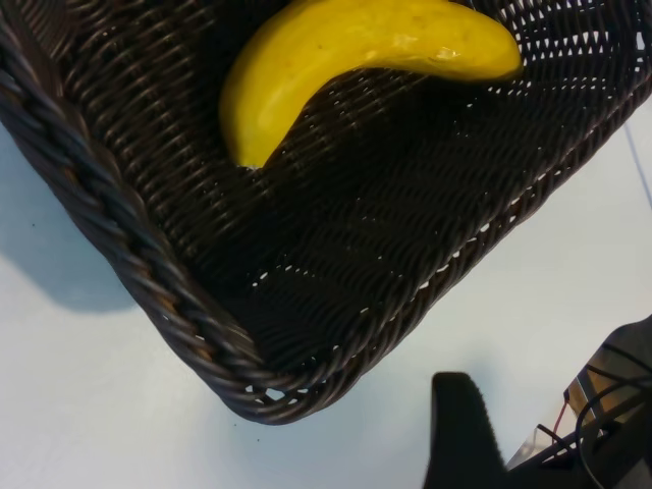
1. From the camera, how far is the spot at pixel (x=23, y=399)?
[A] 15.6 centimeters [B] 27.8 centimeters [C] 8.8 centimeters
A
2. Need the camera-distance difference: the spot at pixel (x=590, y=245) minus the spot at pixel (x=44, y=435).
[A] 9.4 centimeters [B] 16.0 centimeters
B
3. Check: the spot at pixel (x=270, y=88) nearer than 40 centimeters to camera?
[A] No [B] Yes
B
